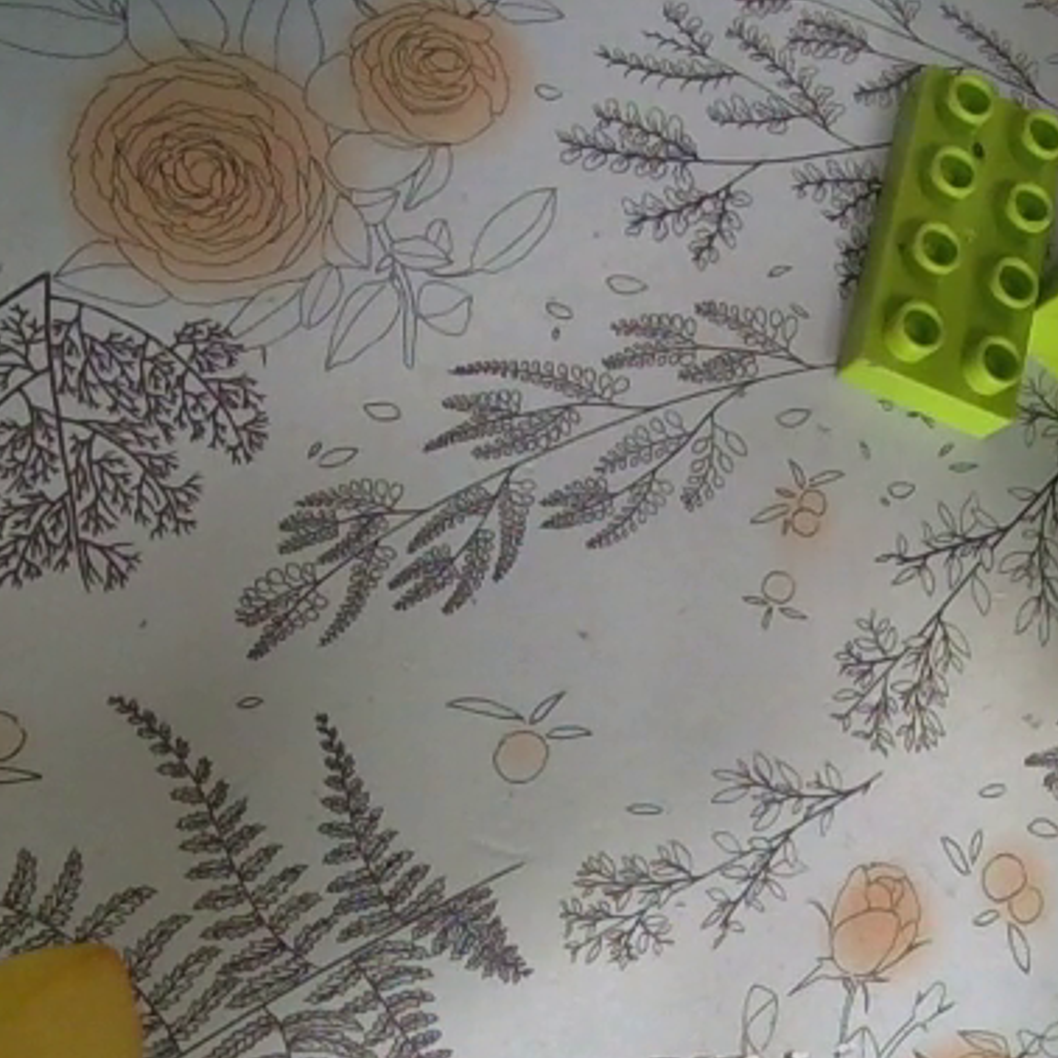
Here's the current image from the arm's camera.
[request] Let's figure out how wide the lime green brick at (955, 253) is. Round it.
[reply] 3 cm
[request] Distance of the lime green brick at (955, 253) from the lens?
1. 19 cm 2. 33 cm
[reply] 1.
